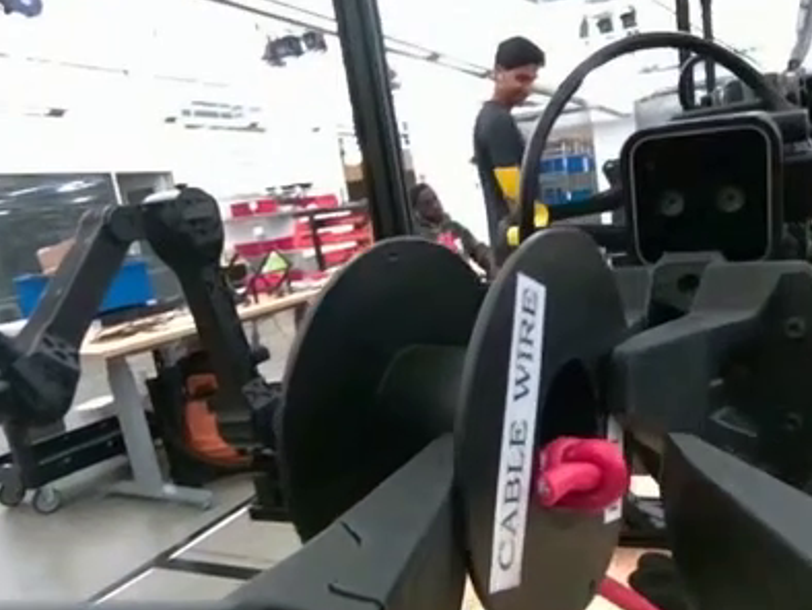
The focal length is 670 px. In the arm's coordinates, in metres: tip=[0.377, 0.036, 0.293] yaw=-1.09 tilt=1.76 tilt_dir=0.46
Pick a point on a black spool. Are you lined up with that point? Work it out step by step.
Black spool: at (528, 452)
Going straight down, the gripper lands at: (564, 468)
Error right in the picture ≈ -0.005 m
Error up in the picture ≈ -0.006 m, ignoring height (the point only appears above the landing spot because of the viewpoint)
Picture right, in the arm's axes = (cos(yaw), sin(yaw)) = (cos(-1.09), sin(-1.09)) = (0.462, -0.887)
Picture up, in the arm's axes = (-sin(yaw), cos(yaw)) = (0.887, 0.462)
Move = error right × picture right + error up × picture up = -0.005 × (0.462, -0.887) + (-0.006) × (0.887, 0.462) = (-0.008, 0.002) m
New position = tip + move = (0.377, 0.036) + (-0.008, 0.002) = (0.369, 0.038) m
Length of the move = √((-0.008)² + 0.002²) = 0.008 m
Lined up (within 0.02 m)? 0.008 < 0.02, so yes
